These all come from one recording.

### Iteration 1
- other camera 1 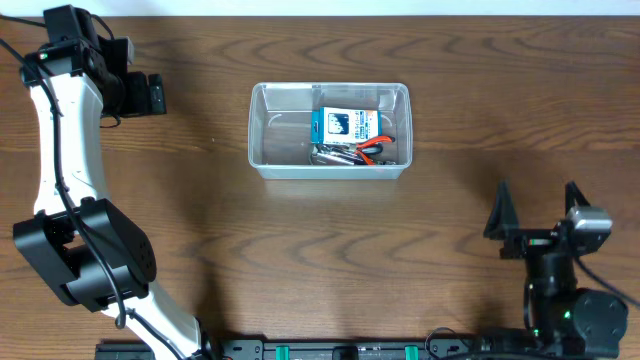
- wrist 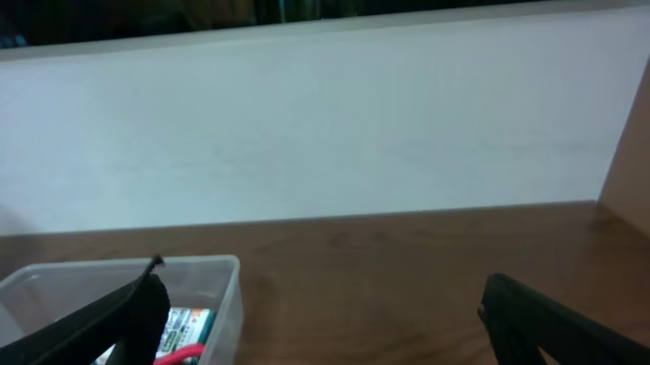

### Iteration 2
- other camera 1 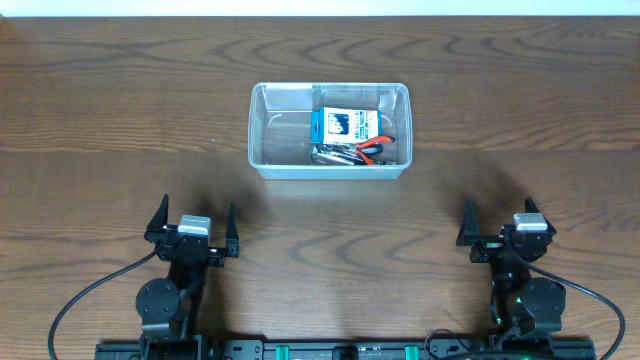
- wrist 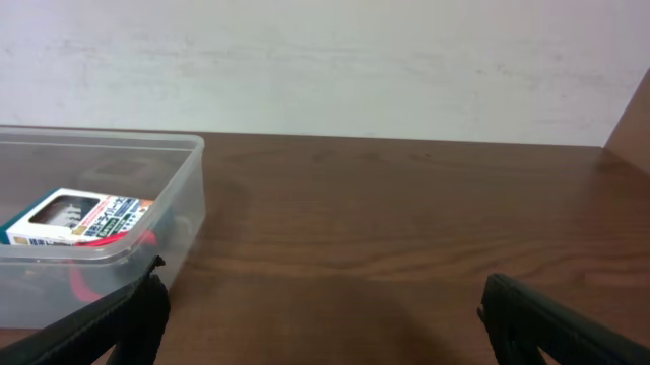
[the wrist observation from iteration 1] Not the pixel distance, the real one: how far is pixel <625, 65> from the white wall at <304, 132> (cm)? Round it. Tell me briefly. ~56 centimeters
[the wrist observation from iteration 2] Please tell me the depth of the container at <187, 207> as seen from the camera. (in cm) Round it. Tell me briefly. The camera is 32 centimeters from the container at <187, 207>.
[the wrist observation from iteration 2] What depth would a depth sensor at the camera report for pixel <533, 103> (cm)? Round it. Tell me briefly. Close to 58 centimeters.
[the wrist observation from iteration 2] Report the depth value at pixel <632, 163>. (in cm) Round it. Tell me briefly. Roughly 57 centimeters from the viewpoint.
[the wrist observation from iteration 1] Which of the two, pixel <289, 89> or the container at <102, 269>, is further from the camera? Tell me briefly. pixel <289, 89>
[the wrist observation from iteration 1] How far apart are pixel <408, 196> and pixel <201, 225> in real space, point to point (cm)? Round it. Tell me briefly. Around 44 centimeters.
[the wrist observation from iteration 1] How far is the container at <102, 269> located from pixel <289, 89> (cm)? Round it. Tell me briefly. approx 40 centimeters
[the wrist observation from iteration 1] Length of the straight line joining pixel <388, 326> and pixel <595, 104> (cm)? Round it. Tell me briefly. I'd say 54 centimeters.
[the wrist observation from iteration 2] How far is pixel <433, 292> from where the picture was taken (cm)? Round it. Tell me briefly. I'd estimate 31 centimeters.
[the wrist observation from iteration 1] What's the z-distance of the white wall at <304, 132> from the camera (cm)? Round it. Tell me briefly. Somewhere near 61 centimeters.
